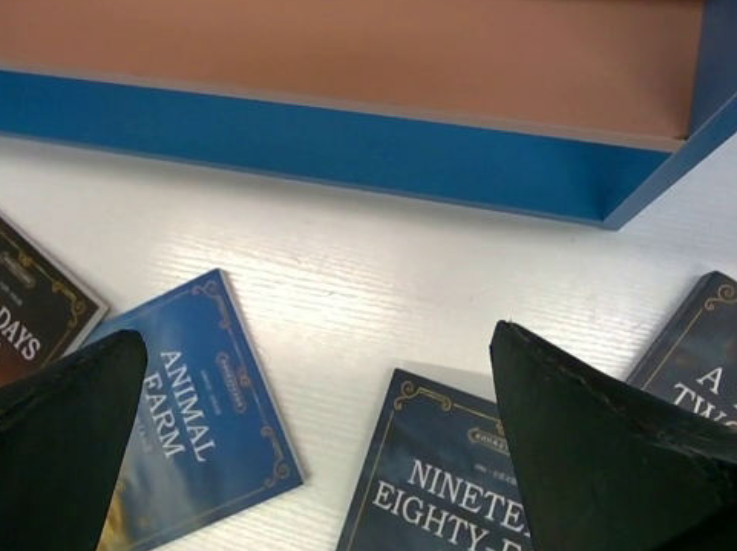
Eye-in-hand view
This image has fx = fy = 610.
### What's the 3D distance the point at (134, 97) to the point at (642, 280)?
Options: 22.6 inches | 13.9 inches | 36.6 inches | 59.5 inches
13.9 inches

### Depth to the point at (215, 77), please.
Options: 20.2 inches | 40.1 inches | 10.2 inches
10.2 inches

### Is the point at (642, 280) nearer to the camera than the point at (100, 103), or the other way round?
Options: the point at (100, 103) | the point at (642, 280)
the point at (642, 280)

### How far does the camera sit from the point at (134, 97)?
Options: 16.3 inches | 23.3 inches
16.3 inches

